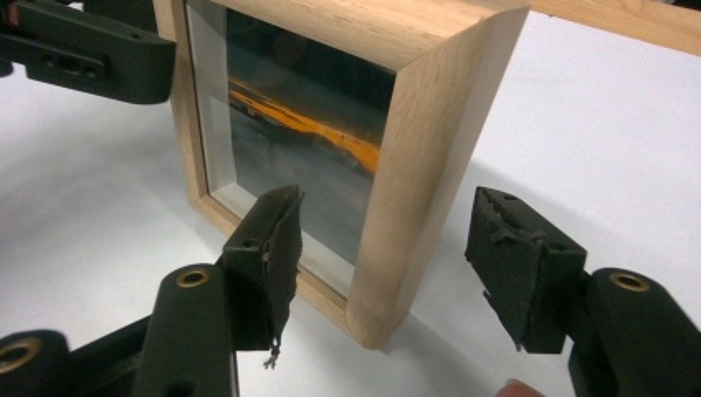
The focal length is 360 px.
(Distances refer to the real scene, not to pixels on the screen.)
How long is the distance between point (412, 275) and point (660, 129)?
18.7 cm

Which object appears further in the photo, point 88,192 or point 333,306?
point 88,192

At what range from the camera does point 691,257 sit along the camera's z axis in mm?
155

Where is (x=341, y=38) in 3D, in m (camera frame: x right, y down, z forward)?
(-0.002, -0.034, 0.077)

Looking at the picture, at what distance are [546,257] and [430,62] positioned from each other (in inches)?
1.61

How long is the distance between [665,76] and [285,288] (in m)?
0.27

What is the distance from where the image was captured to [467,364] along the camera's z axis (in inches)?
5.52

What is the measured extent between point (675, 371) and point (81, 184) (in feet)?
0.88

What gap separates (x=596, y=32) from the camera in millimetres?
252

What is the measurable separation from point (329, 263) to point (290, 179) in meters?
0.03

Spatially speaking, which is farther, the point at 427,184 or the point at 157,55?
the point at 157,55

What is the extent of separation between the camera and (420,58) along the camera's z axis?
6.7 cm

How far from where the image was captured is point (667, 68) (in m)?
0.22

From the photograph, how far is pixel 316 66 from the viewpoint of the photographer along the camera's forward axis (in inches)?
3.67

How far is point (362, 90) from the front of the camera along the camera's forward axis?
0.09m

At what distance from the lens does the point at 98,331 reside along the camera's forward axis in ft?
0.54

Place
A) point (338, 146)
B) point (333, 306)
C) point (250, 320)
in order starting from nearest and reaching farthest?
point (250, 320) < point (338, 146) < point (333, 306)

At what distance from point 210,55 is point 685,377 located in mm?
136

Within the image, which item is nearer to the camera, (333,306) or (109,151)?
(333,306)

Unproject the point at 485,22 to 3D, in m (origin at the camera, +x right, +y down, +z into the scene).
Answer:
(0.023, -0.030, 0.062)

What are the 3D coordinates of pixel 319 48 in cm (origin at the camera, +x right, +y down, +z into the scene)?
(-0.7, -3.7, 9.0)

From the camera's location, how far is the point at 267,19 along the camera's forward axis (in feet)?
0.31

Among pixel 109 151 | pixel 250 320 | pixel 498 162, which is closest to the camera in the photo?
pixel 250 320
